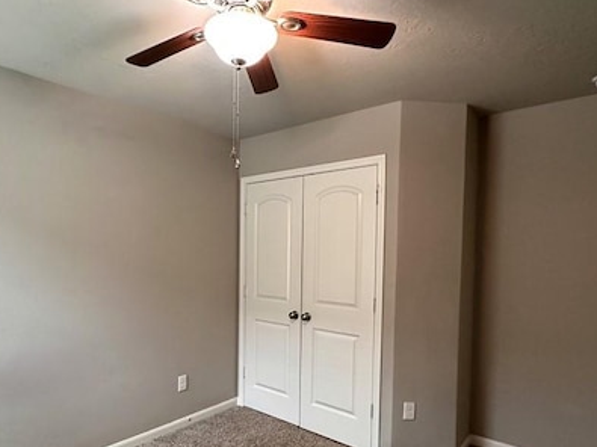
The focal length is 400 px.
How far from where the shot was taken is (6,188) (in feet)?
6.67

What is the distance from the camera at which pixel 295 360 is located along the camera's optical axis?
3.12m

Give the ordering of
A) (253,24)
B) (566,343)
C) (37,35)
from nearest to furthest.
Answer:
(253,24) → (37,35) → (566,343)

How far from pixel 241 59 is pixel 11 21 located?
1.15m

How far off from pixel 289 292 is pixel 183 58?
1864 mm

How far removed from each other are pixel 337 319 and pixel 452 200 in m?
1.11

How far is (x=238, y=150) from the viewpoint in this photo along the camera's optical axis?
11.7ft

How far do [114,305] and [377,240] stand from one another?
6.03 feet

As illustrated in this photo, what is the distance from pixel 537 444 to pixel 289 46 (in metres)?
2.92

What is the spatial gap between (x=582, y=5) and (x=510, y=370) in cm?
216

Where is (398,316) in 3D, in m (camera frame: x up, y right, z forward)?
(-0.63, 0.64, 2.71)

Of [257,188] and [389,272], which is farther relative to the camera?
[257,188]

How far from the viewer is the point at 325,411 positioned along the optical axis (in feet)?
9.61

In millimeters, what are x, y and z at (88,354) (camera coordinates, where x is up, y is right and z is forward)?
(-843, -1356, 2339)

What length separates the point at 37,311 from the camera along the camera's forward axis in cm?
211

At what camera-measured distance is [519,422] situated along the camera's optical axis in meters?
2.82

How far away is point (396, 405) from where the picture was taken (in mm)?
2659

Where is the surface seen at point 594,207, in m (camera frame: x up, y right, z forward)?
(0.07, 1.77, 2.73)

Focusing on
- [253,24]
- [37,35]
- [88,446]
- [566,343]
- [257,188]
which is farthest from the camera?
[257,188]

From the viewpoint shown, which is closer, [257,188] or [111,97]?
[111,97]

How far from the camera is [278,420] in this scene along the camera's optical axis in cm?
312

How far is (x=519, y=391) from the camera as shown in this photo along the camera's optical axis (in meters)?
2.83
